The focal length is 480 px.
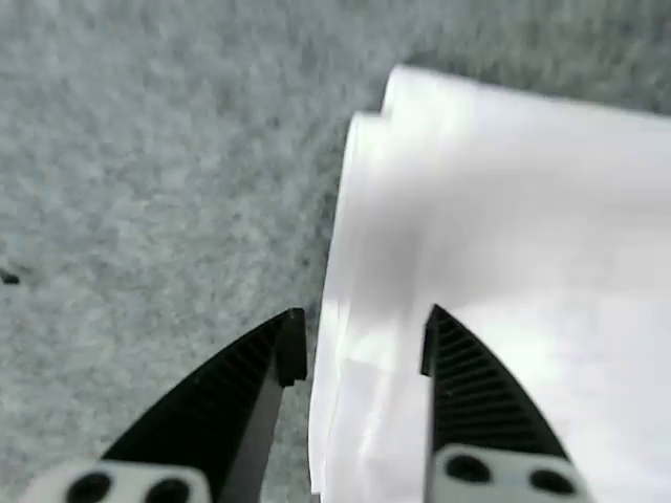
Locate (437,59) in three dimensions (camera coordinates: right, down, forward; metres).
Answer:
(0.026, -0.042, 0.107)

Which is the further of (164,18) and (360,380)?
(360,380)

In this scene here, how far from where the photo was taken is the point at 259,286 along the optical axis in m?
0.136

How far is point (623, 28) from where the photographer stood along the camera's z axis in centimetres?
10.5

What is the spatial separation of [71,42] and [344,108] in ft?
0.200

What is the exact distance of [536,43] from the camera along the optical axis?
10.6 centimetres

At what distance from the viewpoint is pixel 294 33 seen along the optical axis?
10.3cm

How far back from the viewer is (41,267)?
13.1 centimetres

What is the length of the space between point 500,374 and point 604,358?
0.226 feet

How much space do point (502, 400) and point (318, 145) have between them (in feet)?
0.227

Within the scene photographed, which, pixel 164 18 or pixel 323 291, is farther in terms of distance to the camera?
pixel 323 291

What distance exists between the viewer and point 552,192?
4.82 inches

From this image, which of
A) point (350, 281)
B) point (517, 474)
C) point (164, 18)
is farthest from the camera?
point (350, 281)

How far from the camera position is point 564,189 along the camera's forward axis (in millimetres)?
122

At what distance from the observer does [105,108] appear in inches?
4.35

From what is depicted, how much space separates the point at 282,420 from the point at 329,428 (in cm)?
1.6

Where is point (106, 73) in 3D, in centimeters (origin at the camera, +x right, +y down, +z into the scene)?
(-4.8, -3.8, 10.7)

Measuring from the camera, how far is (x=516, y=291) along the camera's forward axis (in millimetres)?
136

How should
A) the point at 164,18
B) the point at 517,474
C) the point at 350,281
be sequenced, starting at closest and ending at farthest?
the point at 517,474 → the point at 164,18 → the point at 350,281

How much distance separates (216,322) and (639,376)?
0.435ft

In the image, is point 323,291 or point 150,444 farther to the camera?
point 323,291

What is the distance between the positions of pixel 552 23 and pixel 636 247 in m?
0.065

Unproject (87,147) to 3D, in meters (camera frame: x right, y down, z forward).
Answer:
(-0.057, -0.024, 0.115)
